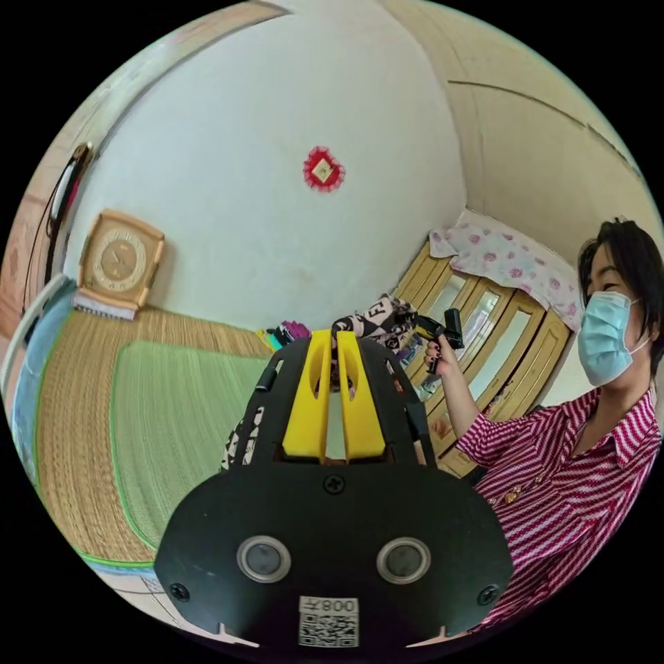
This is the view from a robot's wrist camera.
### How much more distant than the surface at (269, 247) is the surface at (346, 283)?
0.654m

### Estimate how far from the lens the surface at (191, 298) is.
0.926m

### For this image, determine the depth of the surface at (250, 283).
1.144m

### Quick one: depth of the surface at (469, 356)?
1.827m

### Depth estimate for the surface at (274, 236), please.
1.051m

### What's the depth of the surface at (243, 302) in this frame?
1.183m

